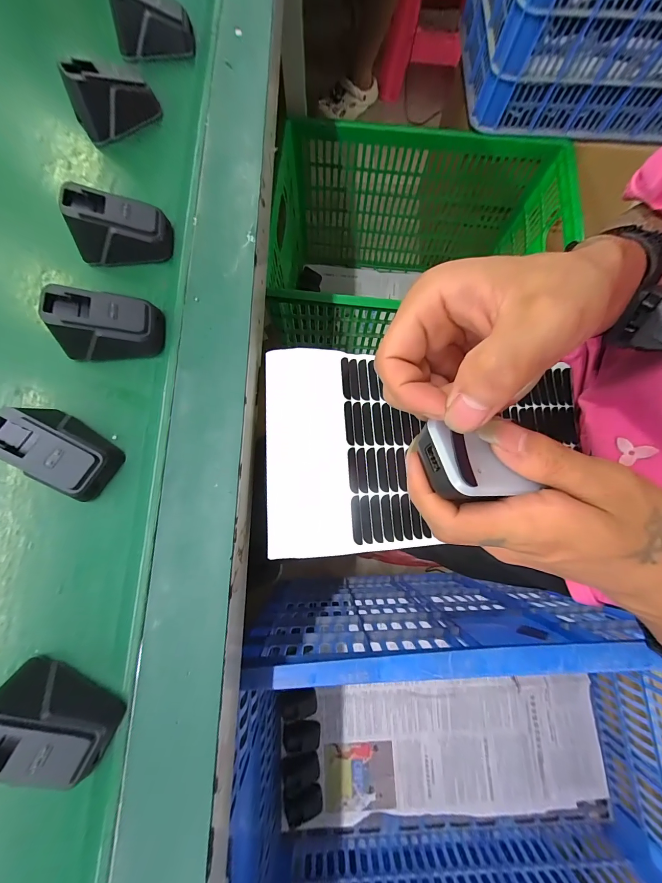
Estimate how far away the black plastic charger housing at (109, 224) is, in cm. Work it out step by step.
Edges: (60, 211), (174, 242)
Physical span ≈ 9.1 cm
Apparent span = sqrt((174 - 60)^2 + (242 - 211)^2) = 118 px
Focal length ≈ 320 px
Distance = focal length * physical span / apparent span = 320 * 9.1 / 118 = 24.7 cm
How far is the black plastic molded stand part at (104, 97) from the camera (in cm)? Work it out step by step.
Edges: (73, 58), (115, 141)
Physical span ≈ 8.1 cm
Apparent span = sqrt((115 - 73)^2 + (141 - 58)^2) = 93 px
Distance = focal length * physical span / apparent span = 320 * 8.1 / 93 = 27.9 cm
